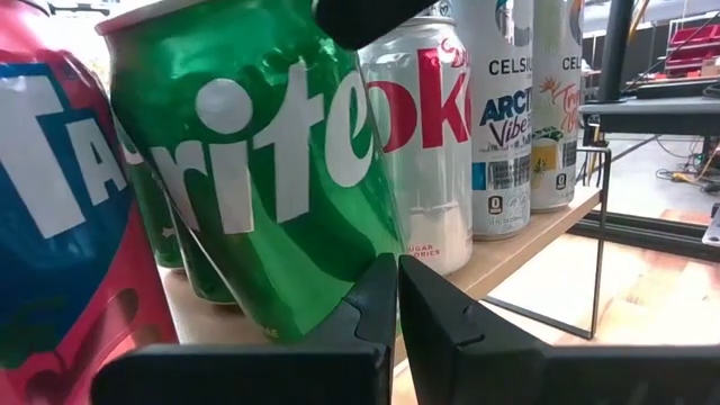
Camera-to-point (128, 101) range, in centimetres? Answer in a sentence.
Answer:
Along the camera's viewing axis, point (128, 101) is 9.1 centimetres out.
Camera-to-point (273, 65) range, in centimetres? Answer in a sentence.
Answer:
Along the camera's viewing axis, point (273, 65) is 9.3 centimetres out.
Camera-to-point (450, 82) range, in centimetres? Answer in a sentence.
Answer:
Along the camera's viewing axis, point (450, 82) is 15.4 centimetres out.
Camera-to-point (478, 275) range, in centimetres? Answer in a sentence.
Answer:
Along the camera's viewing axis, point (478, 275) is 18.8 centimetres out.
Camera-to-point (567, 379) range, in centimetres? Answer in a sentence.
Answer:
Along the camera's viewing axis, point (567, 379) is 3.5 centimetres out.
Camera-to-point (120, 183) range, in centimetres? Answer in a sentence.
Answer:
Along the camera's viewing axis, point (120, 183) is 8.5 centimetres out.
